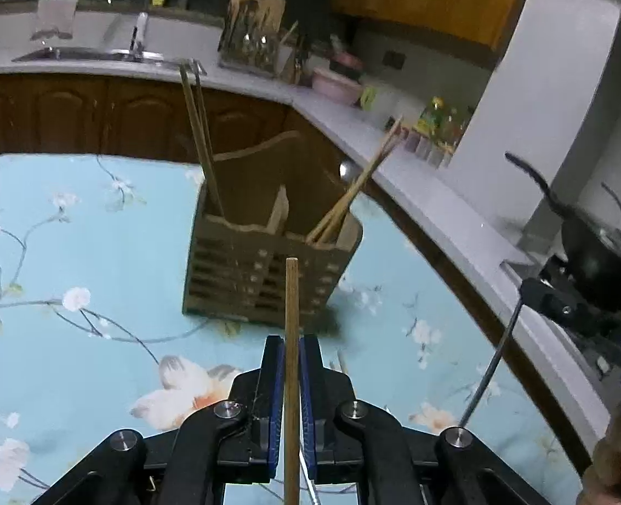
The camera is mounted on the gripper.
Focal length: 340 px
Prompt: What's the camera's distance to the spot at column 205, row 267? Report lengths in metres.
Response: Around 0.295 metres

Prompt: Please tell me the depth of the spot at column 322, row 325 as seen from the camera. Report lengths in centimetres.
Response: Around 38.5 centimetres

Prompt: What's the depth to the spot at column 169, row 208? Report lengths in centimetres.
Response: Around 45.6 centimetres

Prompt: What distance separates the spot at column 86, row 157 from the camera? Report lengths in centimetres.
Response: Around 47.4 centimetres

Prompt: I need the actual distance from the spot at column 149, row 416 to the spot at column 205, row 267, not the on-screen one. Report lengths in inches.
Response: Around 5.5 inches

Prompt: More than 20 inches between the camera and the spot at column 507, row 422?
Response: No

